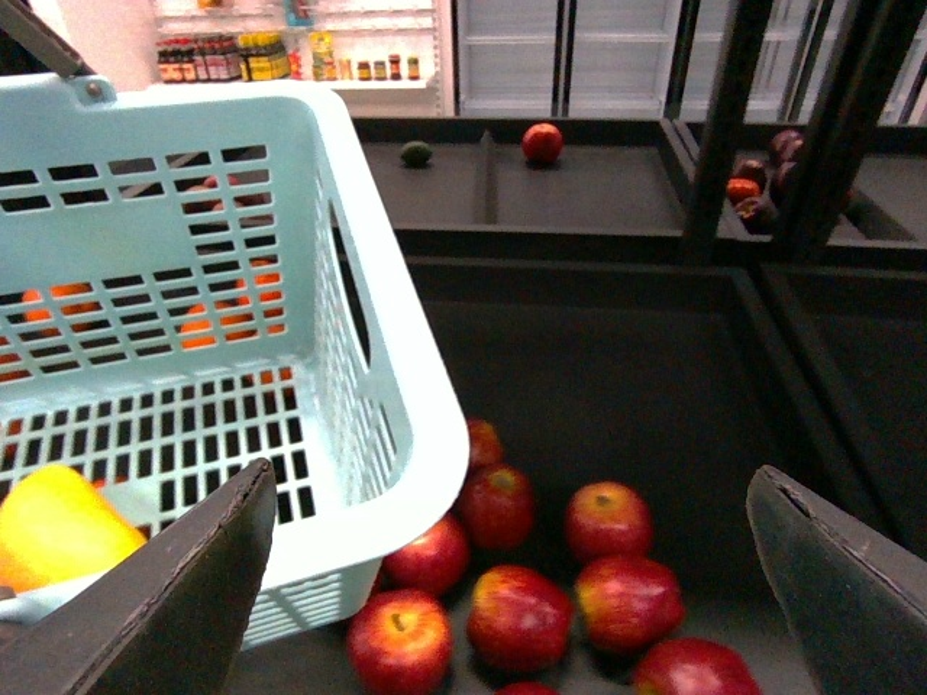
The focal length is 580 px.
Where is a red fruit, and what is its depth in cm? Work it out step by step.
Position in the image: (519, 618)
Edge pixels: (471, 610), (569, 630)
Apparent size = sqrt((569 - 471)^2 + (630 - 610)^2) = 100 px
Physical size: about 7.3 cm
Distance = focal length * physical size / apparent size = 580 * 7.3 / 100 = 42.3 cm
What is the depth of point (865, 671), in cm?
7.5
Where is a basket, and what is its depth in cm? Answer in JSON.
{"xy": [197, 336], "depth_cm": 39.8}
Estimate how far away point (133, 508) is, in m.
0.347
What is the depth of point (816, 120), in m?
0.759
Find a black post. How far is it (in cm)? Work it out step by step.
Position in the image: (877, 29)
Edge pixels: (814, 111), (870, 134)
Apparent size = sqrt((870 - 814)^2 + (134 - 111)^2) = 61 px
Physical size: about 7.6 cm
Distance = focal length * physical size / apparent size = 580 * 7.6 / 61 = 72.3 cm
